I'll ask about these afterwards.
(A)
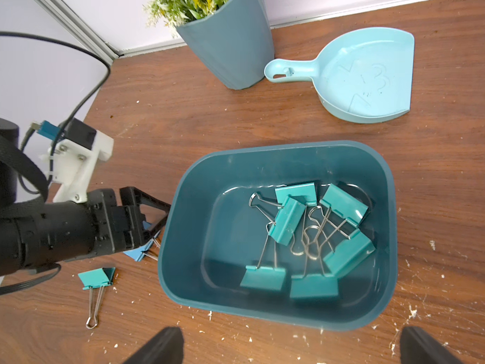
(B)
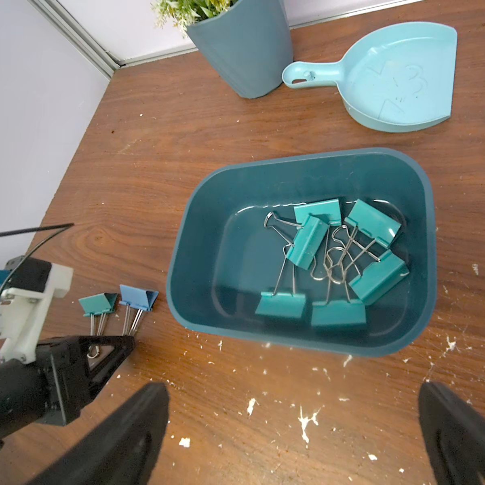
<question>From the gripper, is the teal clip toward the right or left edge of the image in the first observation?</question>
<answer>left</answer>
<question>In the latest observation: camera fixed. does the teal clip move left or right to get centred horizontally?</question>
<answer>left</answer>
